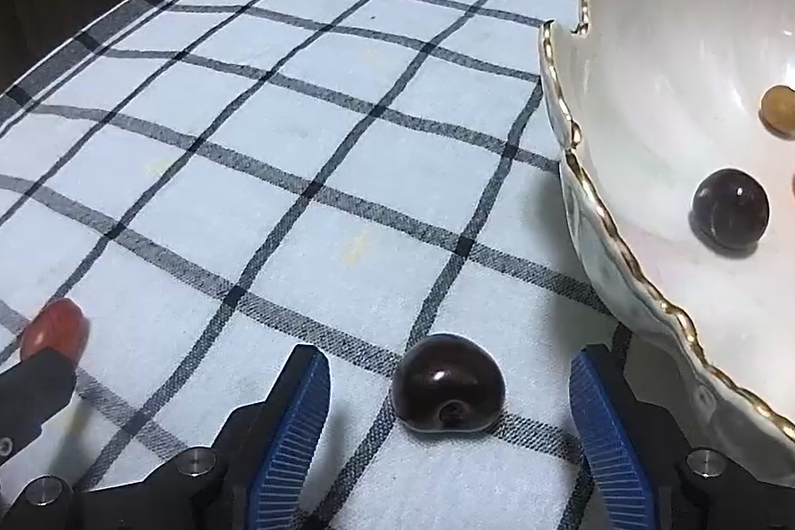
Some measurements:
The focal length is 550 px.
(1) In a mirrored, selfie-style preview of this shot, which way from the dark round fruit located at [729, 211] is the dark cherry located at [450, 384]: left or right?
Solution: Right
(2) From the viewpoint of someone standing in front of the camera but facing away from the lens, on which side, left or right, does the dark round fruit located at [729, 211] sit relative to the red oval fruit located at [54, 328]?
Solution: Right
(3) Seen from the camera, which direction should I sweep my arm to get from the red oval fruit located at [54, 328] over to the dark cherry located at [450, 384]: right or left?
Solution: Right
